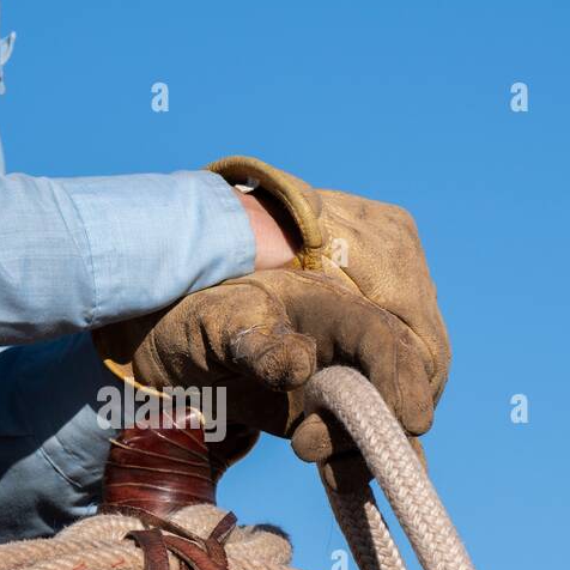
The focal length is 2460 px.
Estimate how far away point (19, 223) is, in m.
1.27
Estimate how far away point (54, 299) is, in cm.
127.9
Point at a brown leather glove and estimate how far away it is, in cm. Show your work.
Location: (301, 319)
Edges: (108, 363), (431, 287)
Size in pixels = √((431 − 108)² + (363 − 287)²) = 332 px
Real size ≈ 17.9 cm
Distance = focal length × real size ÷ size in pixels = 2460 × 17.9 ÷ 332 = 132.6 cm
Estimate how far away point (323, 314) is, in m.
1.30
